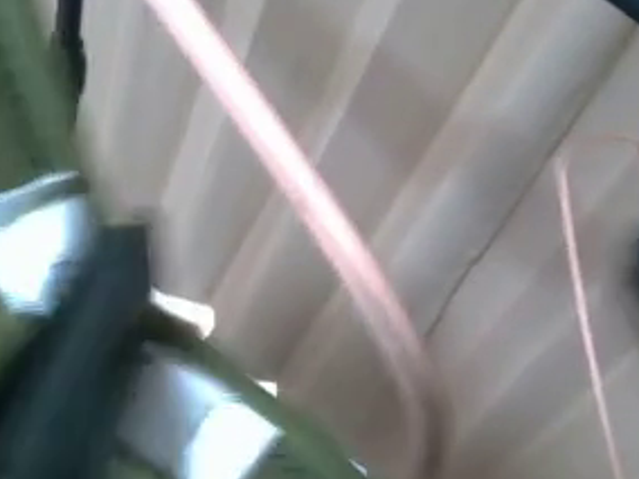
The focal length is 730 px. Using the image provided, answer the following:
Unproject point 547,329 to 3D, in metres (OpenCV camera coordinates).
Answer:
(0.264, 0.104, 0.830)

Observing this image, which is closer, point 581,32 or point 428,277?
point 581,32

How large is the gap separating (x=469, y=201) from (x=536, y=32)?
0.676 feet

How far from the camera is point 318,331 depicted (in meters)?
1.098

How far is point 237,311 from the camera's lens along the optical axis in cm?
120.9

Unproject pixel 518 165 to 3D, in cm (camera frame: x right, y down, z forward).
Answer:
(20.5, -7.5, 74.6)

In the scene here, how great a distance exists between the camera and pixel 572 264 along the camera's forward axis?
0.770 m

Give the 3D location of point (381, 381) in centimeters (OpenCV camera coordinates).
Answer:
(9.3, 21.1, 107.2)

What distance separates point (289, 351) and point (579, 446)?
18.63 inches

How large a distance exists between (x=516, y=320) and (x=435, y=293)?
0.108 m

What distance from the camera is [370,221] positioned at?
911 millimetres

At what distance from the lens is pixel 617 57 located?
0.632m

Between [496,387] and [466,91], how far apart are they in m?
0.400

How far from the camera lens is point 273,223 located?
1.034 m

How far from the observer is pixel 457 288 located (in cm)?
88.2

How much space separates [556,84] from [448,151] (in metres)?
0.145

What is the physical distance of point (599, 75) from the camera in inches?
25.63

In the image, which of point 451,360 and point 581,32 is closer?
point 581,32

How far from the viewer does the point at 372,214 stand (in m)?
0.905

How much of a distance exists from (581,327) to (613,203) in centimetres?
16.3
